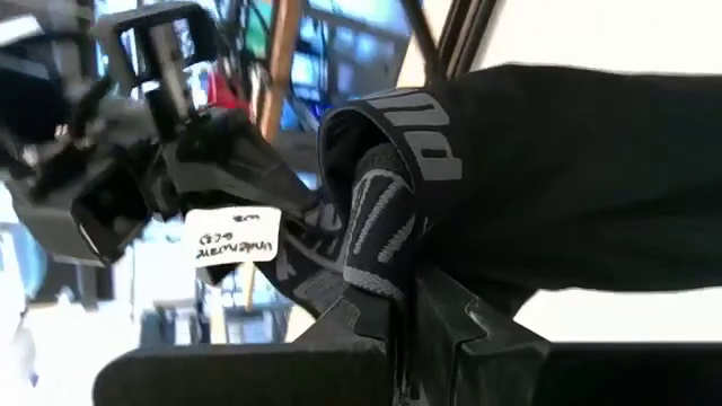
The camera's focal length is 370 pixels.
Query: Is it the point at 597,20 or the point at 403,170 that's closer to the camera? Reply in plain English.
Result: That's the point at 403,170.
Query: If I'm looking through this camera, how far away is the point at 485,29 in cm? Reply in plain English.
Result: About 48.9 cm from the camera.
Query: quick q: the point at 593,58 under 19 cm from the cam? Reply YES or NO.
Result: NO
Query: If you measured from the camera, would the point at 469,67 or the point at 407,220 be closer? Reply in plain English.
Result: Pretty sure it's the point at 407,220.
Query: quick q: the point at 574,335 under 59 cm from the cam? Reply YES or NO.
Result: YES
